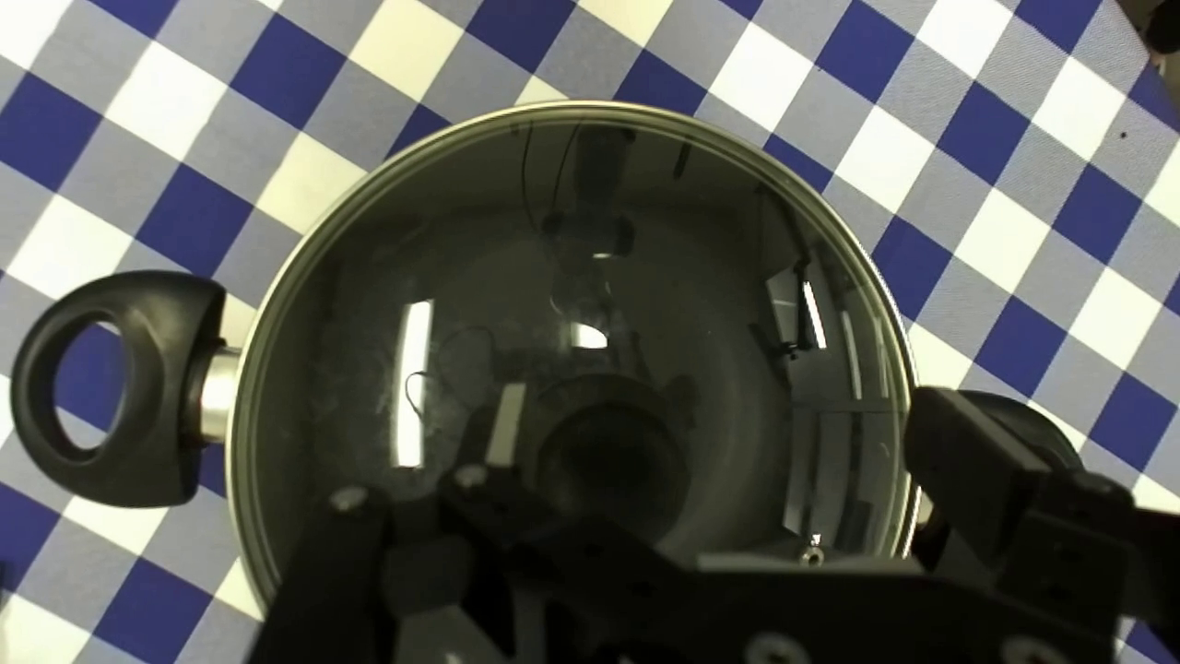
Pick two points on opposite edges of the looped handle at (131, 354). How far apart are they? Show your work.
Real span: about 8.0 cm
Edge pixels: (93, 501), (153, 271)
Apparent span = sqrt((153 - 93)^2 + (501 - 271)^2) = 238 px
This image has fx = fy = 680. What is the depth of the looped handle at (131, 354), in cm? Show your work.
Depth = focal length * real span / apparent span = 680 * 8.0 / 238 = 22.9 cm
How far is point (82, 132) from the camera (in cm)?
32.6
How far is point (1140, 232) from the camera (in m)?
0.377
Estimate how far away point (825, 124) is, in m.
0.360
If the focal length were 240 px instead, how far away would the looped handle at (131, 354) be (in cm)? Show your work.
Depth = focal length * real span / apparent span = 240 * 8.0 / 238 = 8.1 cm
